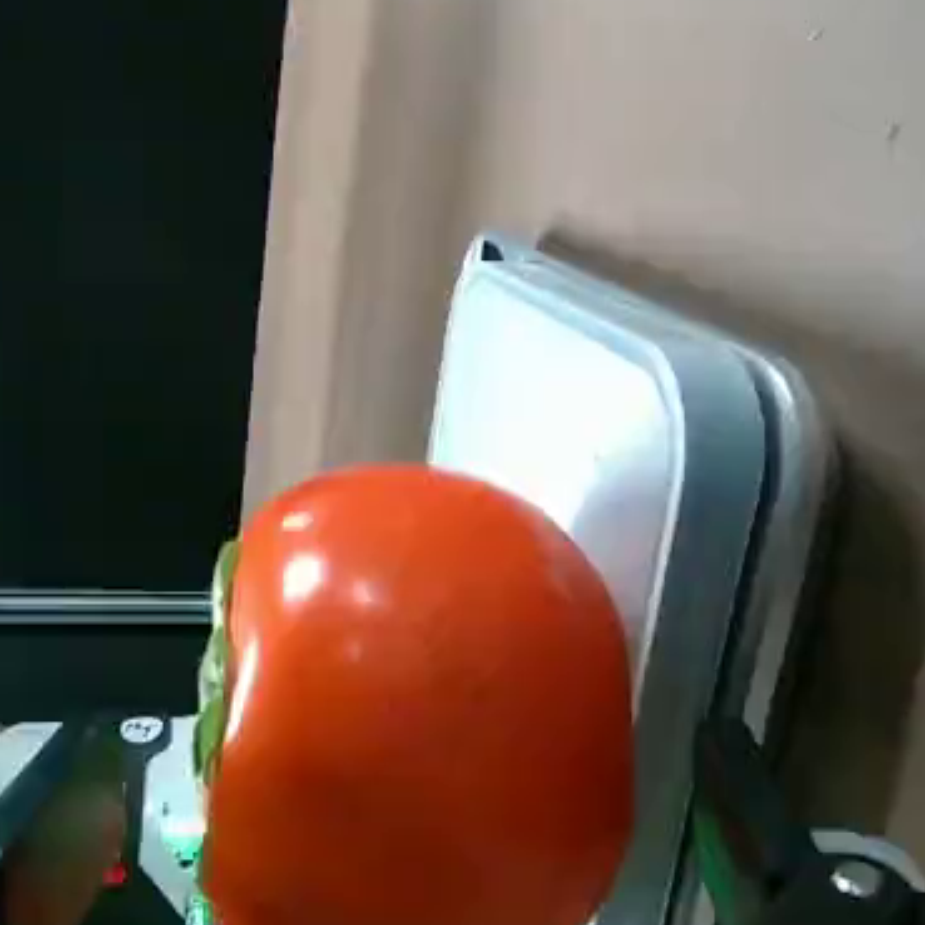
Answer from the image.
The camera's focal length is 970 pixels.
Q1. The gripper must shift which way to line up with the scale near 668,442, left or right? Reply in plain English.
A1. The side of the gripper that the scale near 668,442 is on is the right.

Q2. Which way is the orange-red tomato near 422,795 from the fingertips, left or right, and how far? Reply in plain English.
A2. The off-center distance of the orange-red tomato near 422,795 from the gripper centerline is 0.3 cm right.

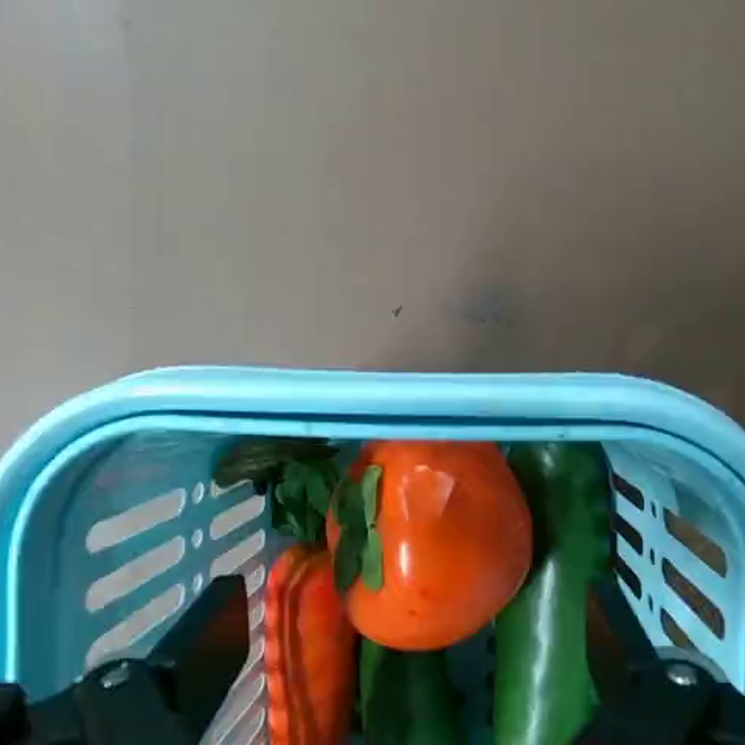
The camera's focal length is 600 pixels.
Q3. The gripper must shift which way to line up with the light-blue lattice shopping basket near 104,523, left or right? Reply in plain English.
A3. The side of the gripper that the light-blue lattice shopping basket near 104,523 is on is the left.

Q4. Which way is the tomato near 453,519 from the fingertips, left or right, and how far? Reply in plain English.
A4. The off-center distance of the tomato near 453,519 from the gripper centerline is 0.8 cm right.

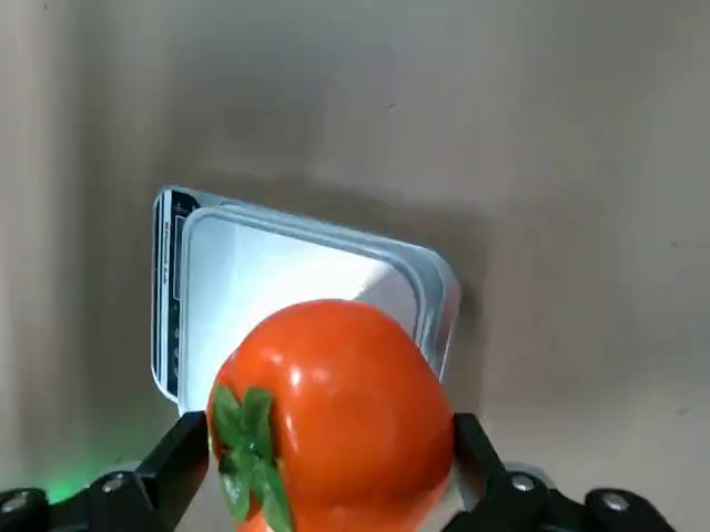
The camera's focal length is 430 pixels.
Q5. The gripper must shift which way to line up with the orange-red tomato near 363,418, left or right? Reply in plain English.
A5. The side of the gripper that the orange-red tomato near 363,418 is on is the right.

